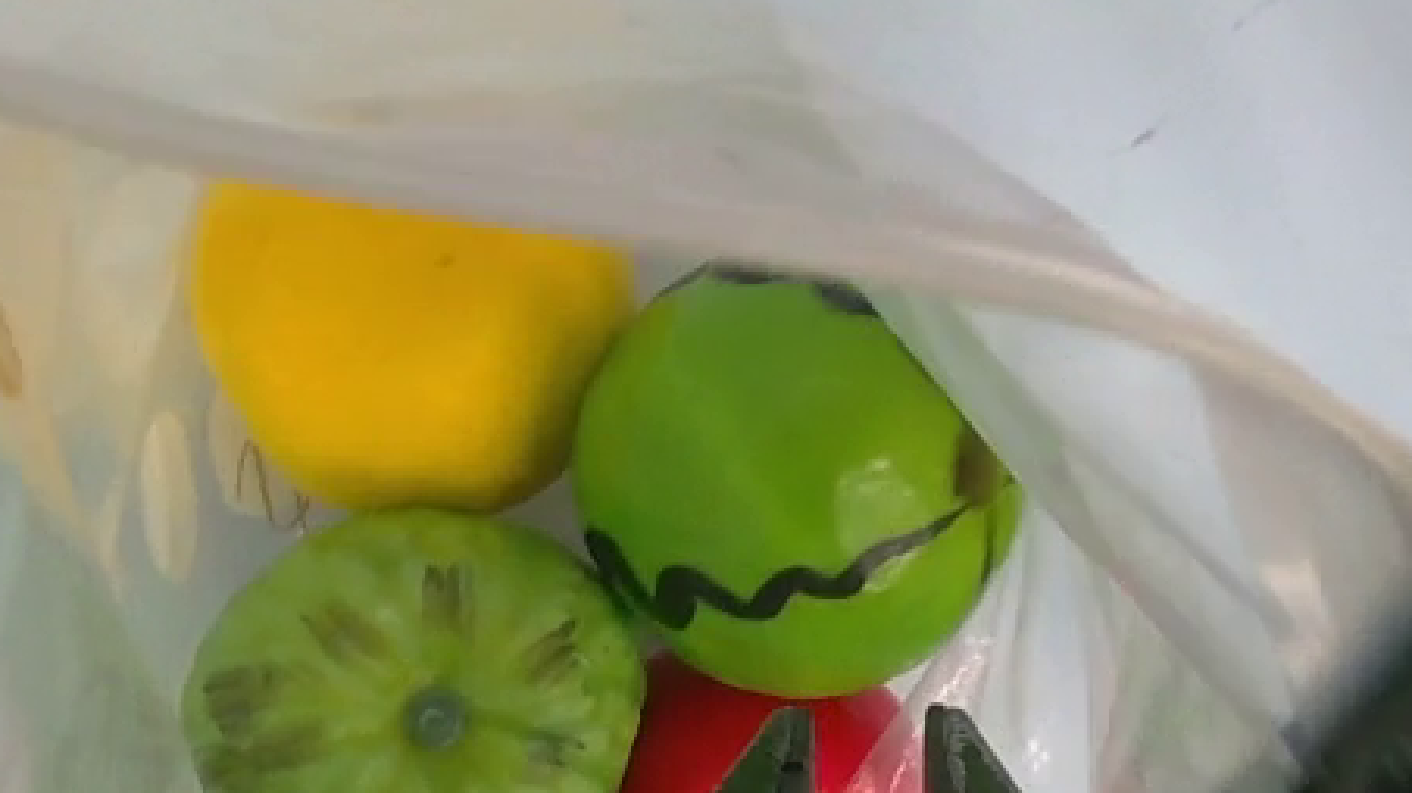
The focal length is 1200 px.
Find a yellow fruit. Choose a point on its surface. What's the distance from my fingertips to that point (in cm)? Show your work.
Where the fingertips would meet: at (866, 717), depth ≈ 14.9 cm
Yellow fruit: at (404, 357), depth ≈ 20.6 cm
Forward = object depth − fingertip depth = 20.6 − 14.9 = 5.7 cm
Right of the fingertips ≈ -8.0 cm
Down from the fingertips ≈ -5.5 cm
Total distance = √(forward² + right² + down²) = √(5.7² + (-8.0)² + (-5.5)²) = 11.3 cm
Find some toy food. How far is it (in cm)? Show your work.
Position in the image: (417, 700)
Opposite edges: (197, 654), (621, 775)
Apparent span = √((621 − 197)² + (775 − 654)²) = 441 px
Physical span ≈ 7.3 cm
Distance = focal length × physical span / apparent span = 1200 × 7.3 / 441 = 19.9 cm
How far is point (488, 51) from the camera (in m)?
0.268
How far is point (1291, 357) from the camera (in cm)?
34.5
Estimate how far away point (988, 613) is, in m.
0.316
